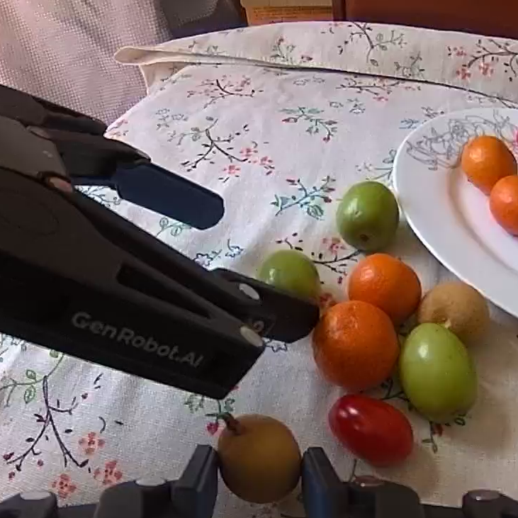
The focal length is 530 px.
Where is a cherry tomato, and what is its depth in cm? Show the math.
Position in the image: (371, 429)
Edge pixels: (333, 405), (410, 452)
Size in pixels = sqrt((410 - 333)^2 + (452 - 405)^2) = 90 px
Actual size ≈ 3.1 cm
Distance = focal length * actual size / size in pixels = 530 * 3.1 / 90 = 18.3 cm
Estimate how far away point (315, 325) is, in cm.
19.4
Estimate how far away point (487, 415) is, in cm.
18.0
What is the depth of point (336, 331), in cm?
18.5
